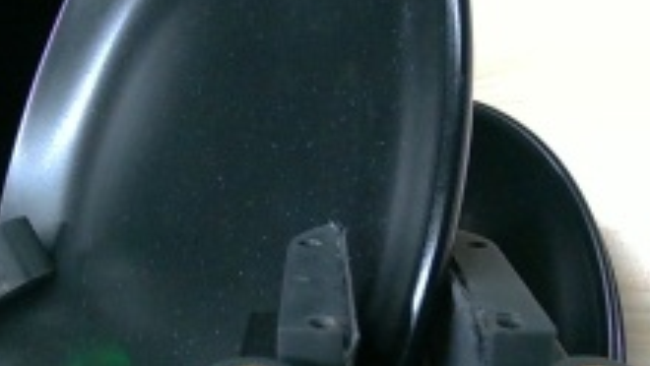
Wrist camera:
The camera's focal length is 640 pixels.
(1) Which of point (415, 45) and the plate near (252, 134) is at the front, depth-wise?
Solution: point (415, 45)
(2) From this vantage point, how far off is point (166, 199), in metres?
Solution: 0.189 m
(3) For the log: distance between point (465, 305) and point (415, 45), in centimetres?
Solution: 4.1 cm
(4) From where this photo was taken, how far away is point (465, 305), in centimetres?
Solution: 7.8 cm
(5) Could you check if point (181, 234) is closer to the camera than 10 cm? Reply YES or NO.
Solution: NO
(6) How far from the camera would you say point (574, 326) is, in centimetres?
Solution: 16.6 cm
